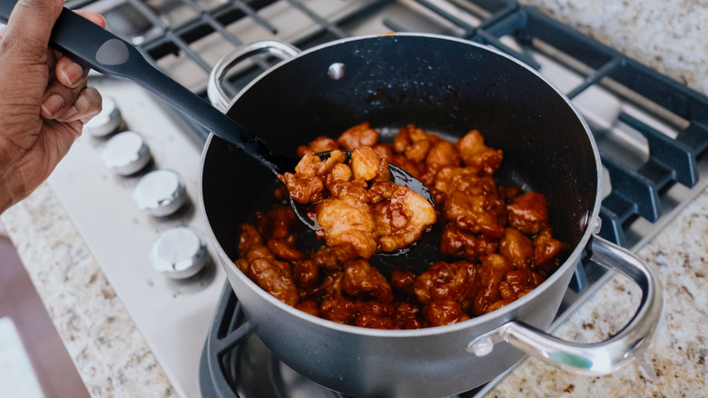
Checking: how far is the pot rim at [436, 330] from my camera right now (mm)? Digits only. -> 404
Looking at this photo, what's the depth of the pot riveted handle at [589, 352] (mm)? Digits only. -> 397
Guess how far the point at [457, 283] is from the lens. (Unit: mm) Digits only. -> 540
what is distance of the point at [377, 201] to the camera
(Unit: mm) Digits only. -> 561
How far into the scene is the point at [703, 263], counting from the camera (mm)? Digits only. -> 571
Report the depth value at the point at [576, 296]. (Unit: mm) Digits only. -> 541
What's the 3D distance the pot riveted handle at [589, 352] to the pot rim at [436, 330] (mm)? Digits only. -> 83
